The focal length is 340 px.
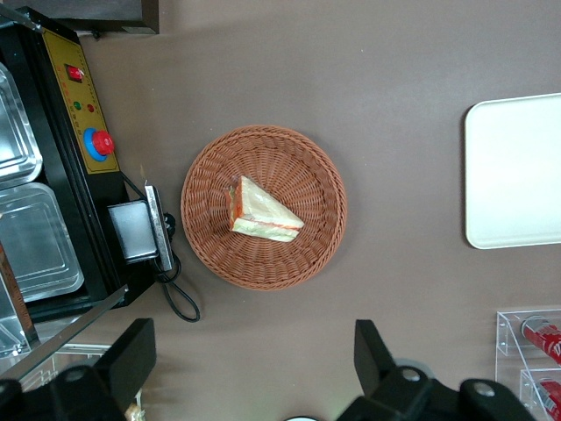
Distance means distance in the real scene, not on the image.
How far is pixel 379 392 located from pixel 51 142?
1.924ft

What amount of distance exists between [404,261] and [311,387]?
330 millimetres

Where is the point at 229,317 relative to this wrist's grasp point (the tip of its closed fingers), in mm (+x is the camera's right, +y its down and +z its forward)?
(-98, 157, 534)

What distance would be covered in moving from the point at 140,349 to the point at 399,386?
0.314 ft

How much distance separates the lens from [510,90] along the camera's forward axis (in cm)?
58.2

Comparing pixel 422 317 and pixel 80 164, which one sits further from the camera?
pixel 422 317

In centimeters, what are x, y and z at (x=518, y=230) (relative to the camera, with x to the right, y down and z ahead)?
(43.4, 2.8, 62.2)

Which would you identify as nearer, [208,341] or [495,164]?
[495,164]

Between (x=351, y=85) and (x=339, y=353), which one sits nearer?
(x=351, y=85)

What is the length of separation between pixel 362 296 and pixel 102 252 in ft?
1.56

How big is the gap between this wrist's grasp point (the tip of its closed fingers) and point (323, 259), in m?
0.45

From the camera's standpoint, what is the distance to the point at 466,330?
2.192 feet

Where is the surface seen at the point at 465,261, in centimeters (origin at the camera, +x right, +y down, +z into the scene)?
(34.6, 8.9, 64.3)

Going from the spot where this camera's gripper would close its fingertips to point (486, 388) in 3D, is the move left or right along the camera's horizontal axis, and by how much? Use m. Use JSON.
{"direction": "right", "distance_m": 0.069}

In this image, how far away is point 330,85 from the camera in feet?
1.97

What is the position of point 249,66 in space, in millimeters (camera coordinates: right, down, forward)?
(-60, -265, 603)

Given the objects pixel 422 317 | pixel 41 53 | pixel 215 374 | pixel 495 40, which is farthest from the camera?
pixel 215 374

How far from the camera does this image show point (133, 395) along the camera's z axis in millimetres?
125

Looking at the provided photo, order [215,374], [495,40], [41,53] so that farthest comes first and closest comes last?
[215,374], [495,40], [41,53]

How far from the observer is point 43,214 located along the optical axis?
1.852 ft

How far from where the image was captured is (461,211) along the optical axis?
0.63m

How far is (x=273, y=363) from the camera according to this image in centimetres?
71.1

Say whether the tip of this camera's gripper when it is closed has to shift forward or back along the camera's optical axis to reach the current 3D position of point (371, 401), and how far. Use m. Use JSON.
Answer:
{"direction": "back", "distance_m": 0.077}

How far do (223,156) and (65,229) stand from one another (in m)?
0.29

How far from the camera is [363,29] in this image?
0.58 metres

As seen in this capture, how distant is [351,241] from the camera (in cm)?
65.1

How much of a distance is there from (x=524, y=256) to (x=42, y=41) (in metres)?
0.89
